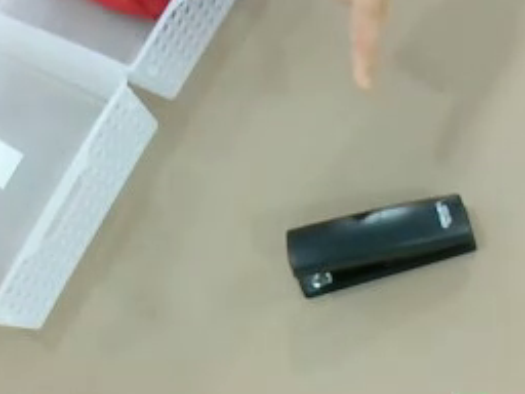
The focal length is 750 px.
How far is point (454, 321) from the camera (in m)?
0.456
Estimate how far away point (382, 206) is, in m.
0.498
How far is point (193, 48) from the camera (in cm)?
58.3
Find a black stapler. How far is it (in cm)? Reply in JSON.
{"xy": [382, 245], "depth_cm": 44.9}
